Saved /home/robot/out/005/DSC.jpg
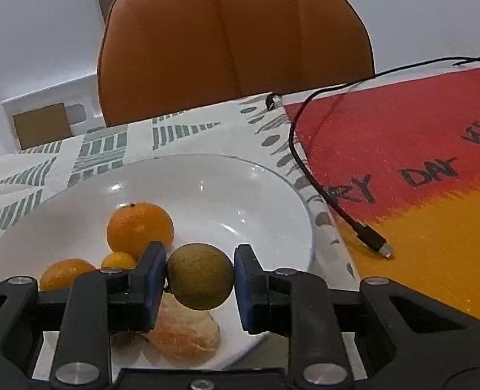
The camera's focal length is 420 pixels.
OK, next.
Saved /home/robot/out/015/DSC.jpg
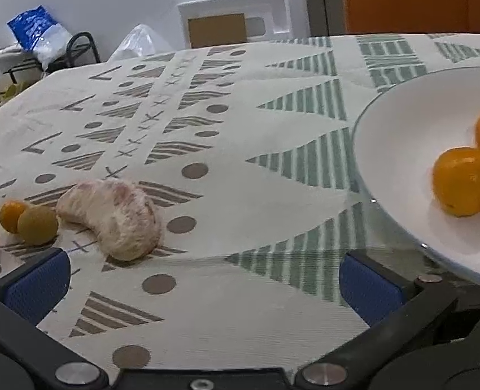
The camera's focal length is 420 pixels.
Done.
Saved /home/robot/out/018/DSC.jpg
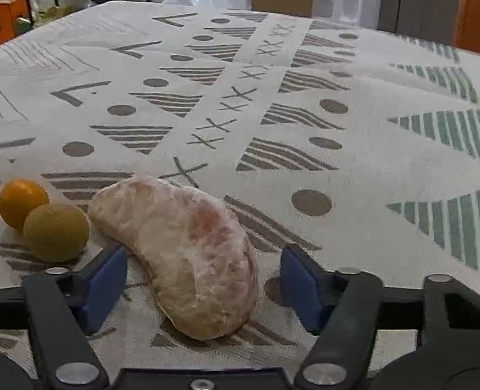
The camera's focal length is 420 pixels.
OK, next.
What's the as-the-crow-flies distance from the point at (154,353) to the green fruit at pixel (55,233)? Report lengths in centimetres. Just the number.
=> 6.3
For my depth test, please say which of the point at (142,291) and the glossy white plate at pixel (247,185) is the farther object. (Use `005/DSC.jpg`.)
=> glossy white plate at pixel (247,185)
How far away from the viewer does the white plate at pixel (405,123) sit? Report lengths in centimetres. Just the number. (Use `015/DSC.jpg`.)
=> 25.8
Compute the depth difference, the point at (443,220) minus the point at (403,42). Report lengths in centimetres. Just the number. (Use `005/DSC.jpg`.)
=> -83.0
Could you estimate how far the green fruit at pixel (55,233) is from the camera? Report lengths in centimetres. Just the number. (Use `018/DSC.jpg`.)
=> 16.1
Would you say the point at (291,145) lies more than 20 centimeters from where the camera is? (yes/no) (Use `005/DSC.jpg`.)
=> Yes.
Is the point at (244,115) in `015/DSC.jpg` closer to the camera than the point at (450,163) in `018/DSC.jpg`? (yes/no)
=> No.
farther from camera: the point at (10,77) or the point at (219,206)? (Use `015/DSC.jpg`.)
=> point at (10,77)
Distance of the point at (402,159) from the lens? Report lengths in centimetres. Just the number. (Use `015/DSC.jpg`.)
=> 24.3
